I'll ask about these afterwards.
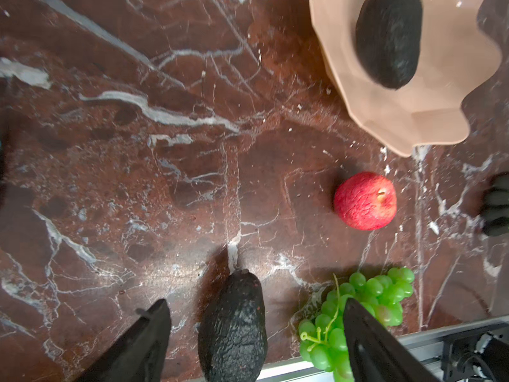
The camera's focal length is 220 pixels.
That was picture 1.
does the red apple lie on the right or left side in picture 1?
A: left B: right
B: right
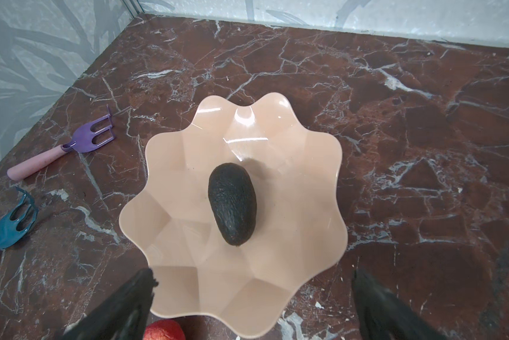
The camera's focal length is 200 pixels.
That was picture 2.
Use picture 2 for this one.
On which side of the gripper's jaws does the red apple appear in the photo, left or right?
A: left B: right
A: left
